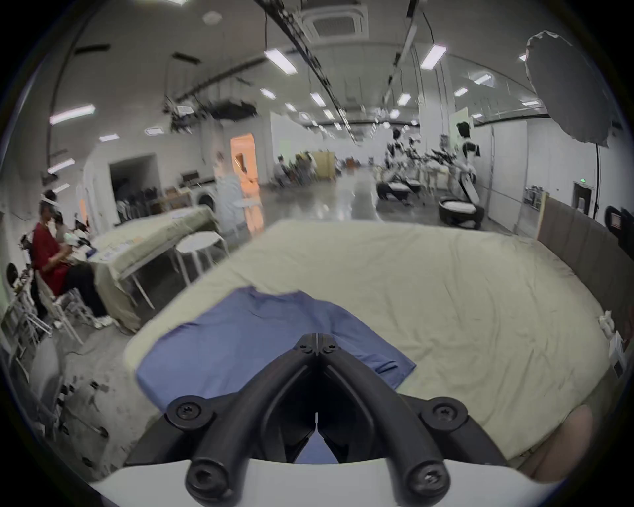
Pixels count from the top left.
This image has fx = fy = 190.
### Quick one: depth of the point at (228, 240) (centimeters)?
229.1

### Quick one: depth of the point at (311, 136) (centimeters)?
740.9

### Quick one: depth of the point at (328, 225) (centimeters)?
107.0

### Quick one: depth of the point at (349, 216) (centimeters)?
305.0

